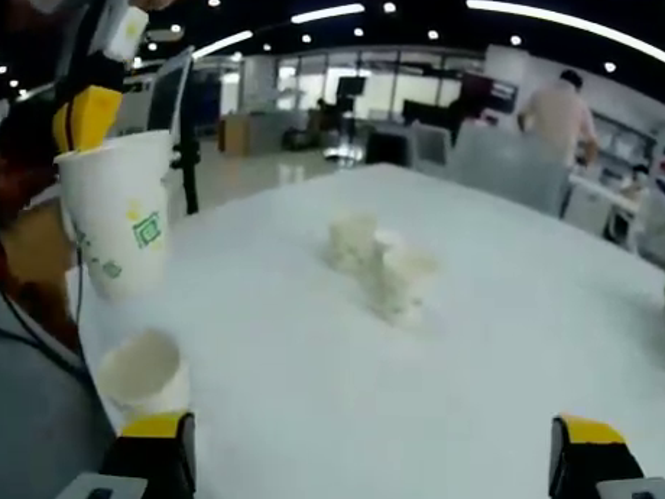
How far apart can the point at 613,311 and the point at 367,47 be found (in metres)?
6.04

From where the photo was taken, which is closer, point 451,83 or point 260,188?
point 260,188

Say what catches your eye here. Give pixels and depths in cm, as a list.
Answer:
- tall paper cup (116,229): 11.8 cm
- white table (441,410): 25.5 cm

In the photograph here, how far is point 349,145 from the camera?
500.6 cm

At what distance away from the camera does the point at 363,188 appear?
917 millimetres

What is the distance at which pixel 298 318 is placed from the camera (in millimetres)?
376

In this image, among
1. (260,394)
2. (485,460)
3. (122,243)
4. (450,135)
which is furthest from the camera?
(450,135)

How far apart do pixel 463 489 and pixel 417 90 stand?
5.70m

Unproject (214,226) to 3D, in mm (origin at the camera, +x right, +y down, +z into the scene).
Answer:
(-255, -54, 632)

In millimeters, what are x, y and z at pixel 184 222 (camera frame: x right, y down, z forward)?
(-344, -70, 653)

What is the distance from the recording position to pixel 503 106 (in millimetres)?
2424

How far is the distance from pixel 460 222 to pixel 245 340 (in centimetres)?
59.6

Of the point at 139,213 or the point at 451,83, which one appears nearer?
the point at 139,213

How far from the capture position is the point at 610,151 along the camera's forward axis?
2.88 meters

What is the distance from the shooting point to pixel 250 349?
32.5cm

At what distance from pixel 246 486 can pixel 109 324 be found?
0.30m

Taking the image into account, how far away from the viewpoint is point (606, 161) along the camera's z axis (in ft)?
9.73

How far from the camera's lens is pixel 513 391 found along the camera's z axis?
26.8 cm
